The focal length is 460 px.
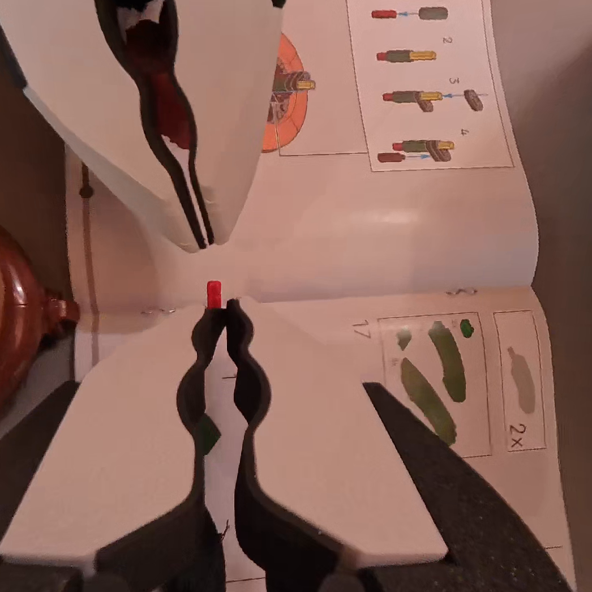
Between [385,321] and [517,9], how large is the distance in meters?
0.15

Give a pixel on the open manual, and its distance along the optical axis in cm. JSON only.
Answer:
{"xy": [420, 247], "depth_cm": 18.9}

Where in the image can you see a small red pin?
(214, 293)

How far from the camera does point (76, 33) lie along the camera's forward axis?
0.329 ft

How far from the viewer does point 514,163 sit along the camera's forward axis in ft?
0.67

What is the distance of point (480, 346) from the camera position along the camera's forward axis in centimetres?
18.7

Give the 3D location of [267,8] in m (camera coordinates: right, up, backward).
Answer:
(-0.008, 0.061, -0.106)

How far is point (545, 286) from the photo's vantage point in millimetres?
200

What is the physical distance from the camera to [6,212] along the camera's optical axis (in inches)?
6.23

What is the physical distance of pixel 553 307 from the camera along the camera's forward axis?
0.20 m

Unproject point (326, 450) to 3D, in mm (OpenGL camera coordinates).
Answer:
(5, -27, -78)

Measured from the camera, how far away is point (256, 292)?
17.2 cm

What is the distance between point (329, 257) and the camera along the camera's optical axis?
0.592 ft
